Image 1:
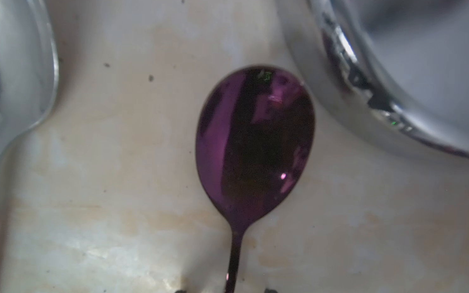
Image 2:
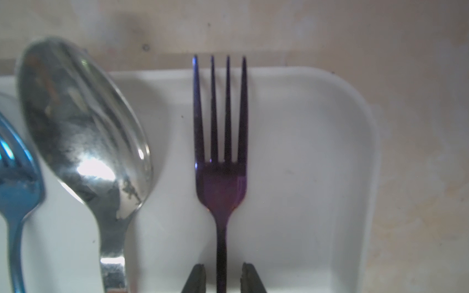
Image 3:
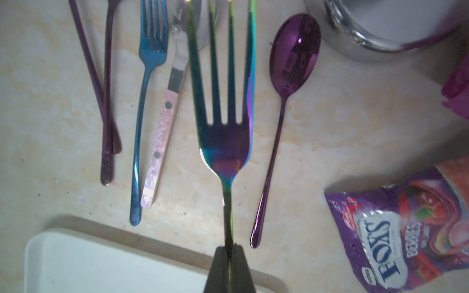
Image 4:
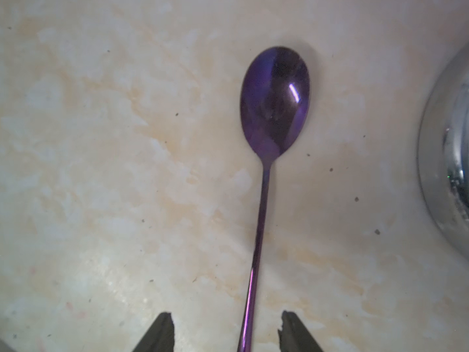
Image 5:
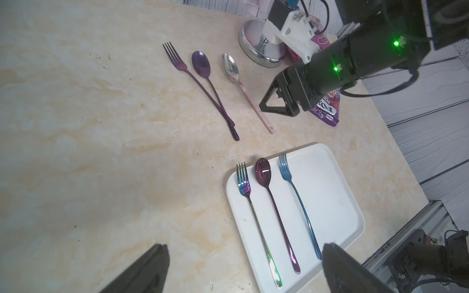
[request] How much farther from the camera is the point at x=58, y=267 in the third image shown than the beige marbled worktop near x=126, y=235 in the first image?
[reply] 108 mm
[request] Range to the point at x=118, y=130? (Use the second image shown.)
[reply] 70 mm
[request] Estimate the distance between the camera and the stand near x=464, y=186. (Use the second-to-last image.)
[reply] 114 mm
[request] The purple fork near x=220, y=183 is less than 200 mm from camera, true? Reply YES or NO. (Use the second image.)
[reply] YES
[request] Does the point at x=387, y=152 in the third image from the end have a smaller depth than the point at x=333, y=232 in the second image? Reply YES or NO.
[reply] NO
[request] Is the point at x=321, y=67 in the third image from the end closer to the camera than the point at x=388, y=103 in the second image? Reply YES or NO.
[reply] NO
